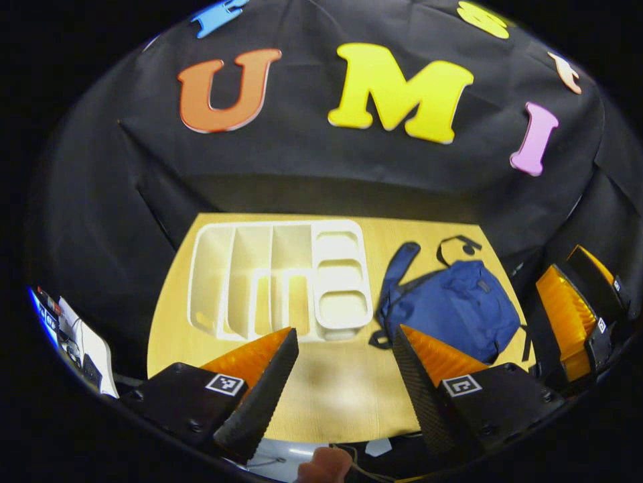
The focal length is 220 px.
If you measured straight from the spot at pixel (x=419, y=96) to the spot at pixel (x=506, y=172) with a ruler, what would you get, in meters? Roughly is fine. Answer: 0.40
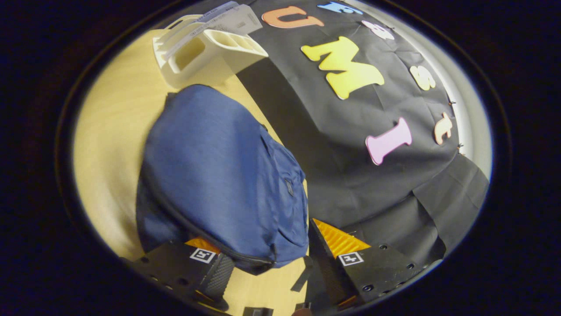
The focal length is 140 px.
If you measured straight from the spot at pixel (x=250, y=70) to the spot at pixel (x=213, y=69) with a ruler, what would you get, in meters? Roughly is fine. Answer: 0.42
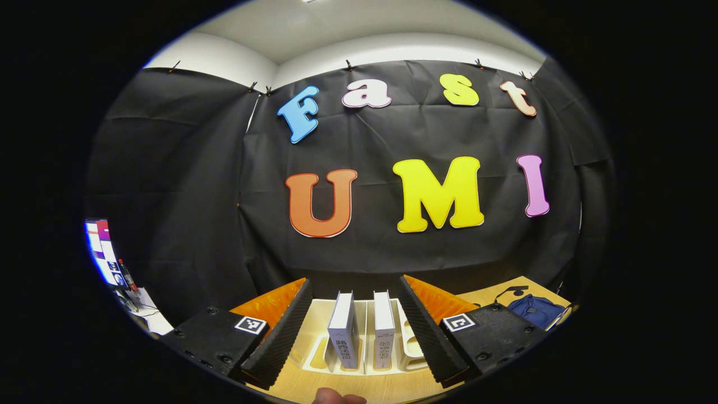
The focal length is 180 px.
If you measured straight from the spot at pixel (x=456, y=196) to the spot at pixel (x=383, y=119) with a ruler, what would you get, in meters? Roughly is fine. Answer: 0.42
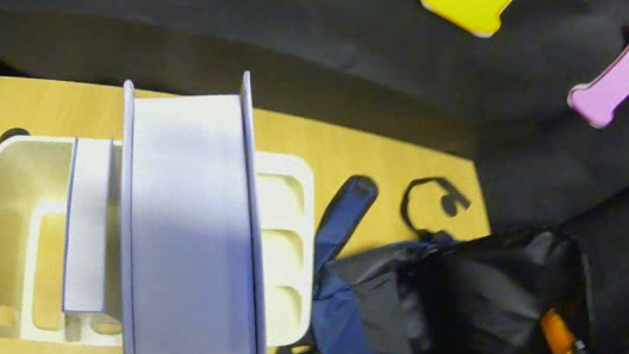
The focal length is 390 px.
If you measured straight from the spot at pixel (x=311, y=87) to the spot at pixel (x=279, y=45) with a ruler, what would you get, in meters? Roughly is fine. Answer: 0.12
